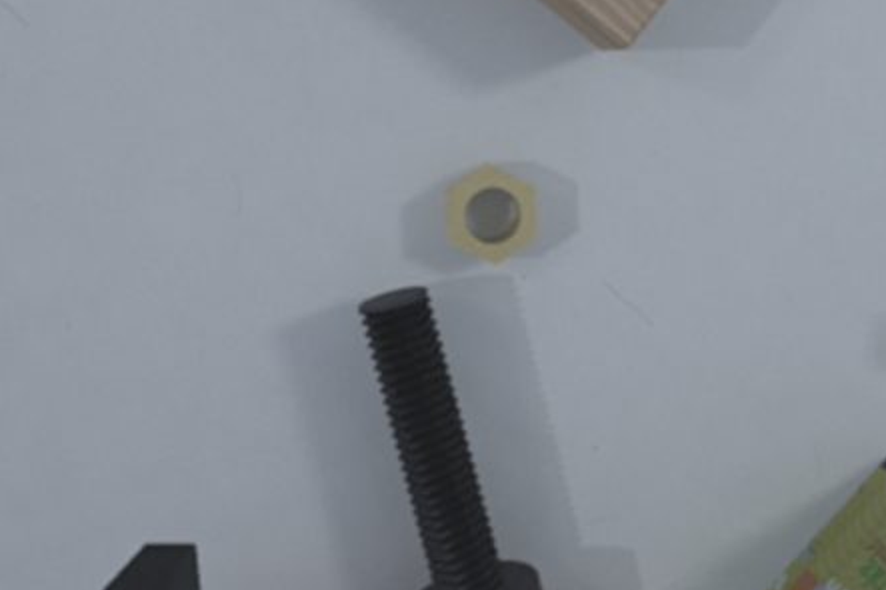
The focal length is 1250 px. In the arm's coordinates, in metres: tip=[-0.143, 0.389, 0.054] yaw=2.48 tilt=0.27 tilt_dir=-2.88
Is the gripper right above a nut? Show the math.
Nut: at (501, 243)
Where the gripper would land: (509, 338)
Offset right in the image ≈ -0.003 m
Offset up in the image ≈ 0.024 m
Image right, in the arm's axes = (cos(yaw), sin(yaw)) = (cos(2.48), sin(2.48)) = (-0.789, 0.614)
Image up, in the arm's axes = (-sin(yaw), cos(yaw)) = (-0.614, -0.789)
Move = offset right × image right + offset up × image up = -0.003 × (-0.789, 0.614) + 0.024 × (-0.614, -0.789) = (-0.012, -0.021) m
Target = tip + move = (-0.143, 0.389) + (-0.012, -0.021) = (-0.155, 0.368) m
Distance to move = √((-0.012)² + (-0.021)²) = 0.024 m
Lined up (within 0.02 m)? 0.024 ≥ 0.02, so no
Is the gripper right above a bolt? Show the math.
Bolt: at (447, 493)
Where the gripper would land: (509, 338)
Offset right in the image ≈ -0.016 m
Offset up in the image ≈ -0.028 m
Image right, in the arm's axes = (cos(yaw), sin(yaw)) = (cos(2.48), sin(2.48)) = (-0.789, 0.614)
Image up, in the arm's axes = (-sin(yaw), cos(yaw)) = (-0.614, -0.789)
Move = offset right × image right + offset up × image up = -0.016 × (-0.789, 0.614) + (-0.028) × (-0.614, -0.789) = (0.030, 0.012) m
Target = tip + move = (-0.143, 0.389) + (0.030, 0.012) = (-0.113, 0.401) m
Distance to move = √(0.030² + 0.012²) = 0.032 m
Lined up (within 0.02 m)? 0.032 ≥ 0.02, so no
